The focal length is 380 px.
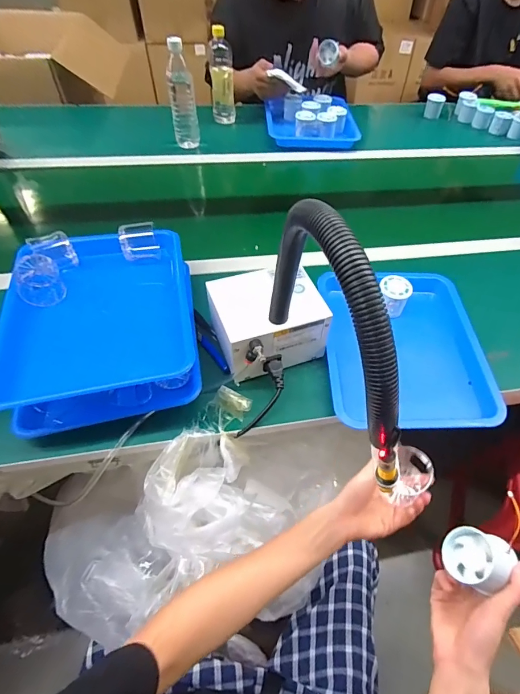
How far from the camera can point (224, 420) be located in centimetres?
56.3

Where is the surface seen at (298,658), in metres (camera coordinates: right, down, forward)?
(0.060, 0.473, 0.544)

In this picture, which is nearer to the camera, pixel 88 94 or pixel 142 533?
pixel 142 533

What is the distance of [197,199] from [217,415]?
0.833 metres

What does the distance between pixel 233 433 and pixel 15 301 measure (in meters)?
0.355

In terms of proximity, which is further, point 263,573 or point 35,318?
point 35,318

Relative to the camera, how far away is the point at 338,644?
0.533 m

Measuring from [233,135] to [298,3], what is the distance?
1.360 ft

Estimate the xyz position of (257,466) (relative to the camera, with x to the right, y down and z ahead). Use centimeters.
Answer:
(-0.1, 22.4, 69.7)

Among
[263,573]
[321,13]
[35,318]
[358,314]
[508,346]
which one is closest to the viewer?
[358,314]

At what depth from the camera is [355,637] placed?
0.541 meters

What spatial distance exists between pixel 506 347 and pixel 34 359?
98.7 cm

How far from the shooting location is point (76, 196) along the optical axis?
1.141 metres

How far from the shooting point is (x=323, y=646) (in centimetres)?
53.8

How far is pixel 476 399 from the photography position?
57.8 centimetres

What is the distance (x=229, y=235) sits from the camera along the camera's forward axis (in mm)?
1268

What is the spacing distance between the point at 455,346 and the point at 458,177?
45.35 inches

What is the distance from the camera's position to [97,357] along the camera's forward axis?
626mm

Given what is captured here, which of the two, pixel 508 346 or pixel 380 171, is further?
pixel 380 171

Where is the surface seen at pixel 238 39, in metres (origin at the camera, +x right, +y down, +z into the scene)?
(-0.058, -0.964, 1.287)

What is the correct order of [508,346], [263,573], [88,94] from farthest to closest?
1. [88,94]
2. [508,346]
3. [263,573]

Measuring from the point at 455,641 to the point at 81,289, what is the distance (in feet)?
2.219

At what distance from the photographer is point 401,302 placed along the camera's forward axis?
671 millimetres
